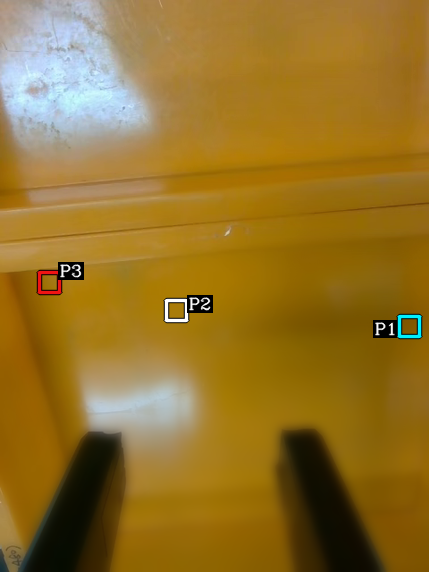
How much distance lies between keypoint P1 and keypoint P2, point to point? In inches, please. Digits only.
6.7
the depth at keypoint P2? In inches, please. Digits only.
9.8
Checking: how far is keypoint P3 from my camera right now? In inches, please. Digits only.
9.6
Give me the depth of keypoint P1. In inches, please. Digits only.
10.0
